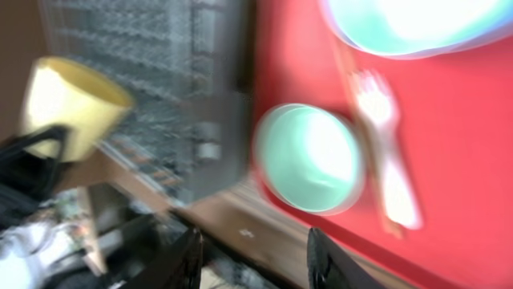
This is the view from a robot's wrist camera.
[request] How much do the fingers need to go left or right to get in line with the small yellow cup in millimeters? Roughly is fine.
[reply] Around 166 mm to the left.
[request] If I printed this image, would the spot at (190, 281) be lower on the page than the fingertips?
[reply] Yes.
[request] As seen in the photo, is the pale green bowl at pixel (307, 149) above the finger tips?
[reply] Yes.
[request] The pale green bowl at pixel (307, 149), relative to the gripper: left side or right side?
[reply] I'm going with right.
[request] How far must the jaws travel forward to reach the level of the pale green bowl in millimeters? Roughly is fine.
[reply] That'd be 222 mm.
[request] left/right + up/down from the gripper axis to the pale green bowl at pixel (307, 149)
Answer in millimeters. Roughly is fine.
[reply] It's 65 mm to the right and 71 mm down in the gripper's frame.
